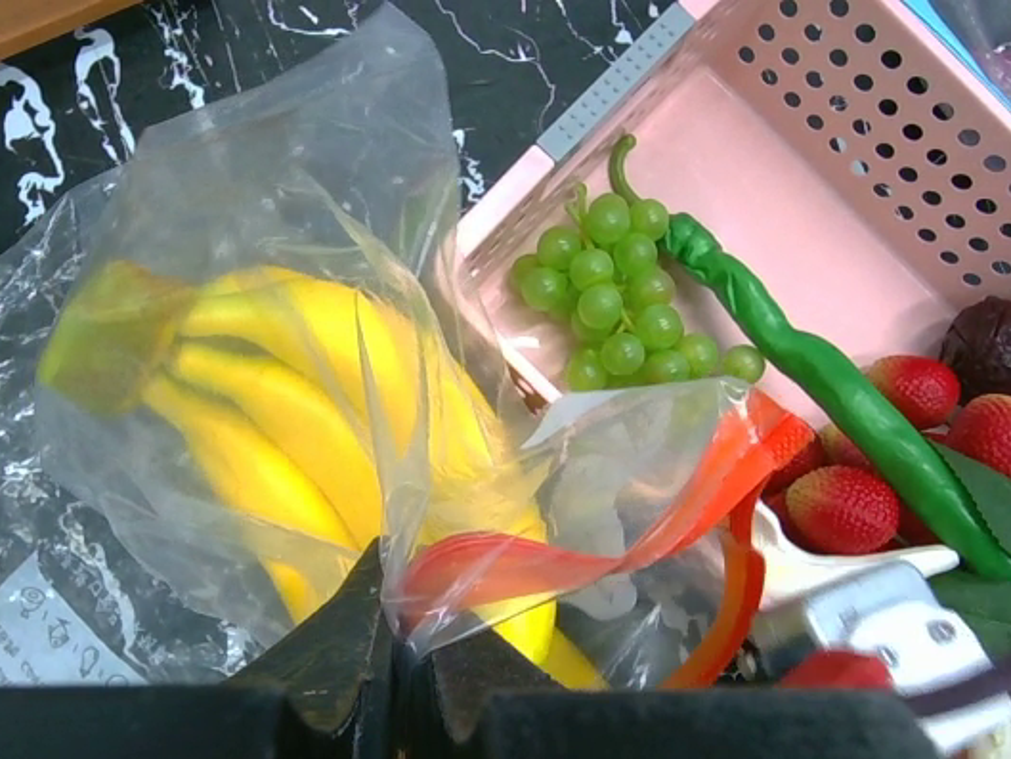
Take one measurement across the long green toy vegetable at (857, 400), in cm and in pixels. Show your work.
Actual span ≈ 1.9 cm
Edge pixels: (836, 422), (873, 386)
Span in the image = √((873 − 836)² + (422 − 386)²) = 52 px
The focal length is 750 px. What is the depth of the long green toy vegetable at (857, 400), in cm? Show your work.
Distance = focal length × actual span / span in the image = 750 × 1.9 / 52 = 27.4 cm
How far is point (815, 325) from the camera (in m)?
0.36
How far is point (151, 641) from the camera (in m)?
0.33
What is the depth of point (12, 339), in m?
0.33
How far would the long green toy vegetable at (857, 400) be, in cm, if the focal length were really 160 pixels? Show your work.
Distance = focal length × actual span / span in the image = 160 × 1.9 / 52 = 5.8 cm
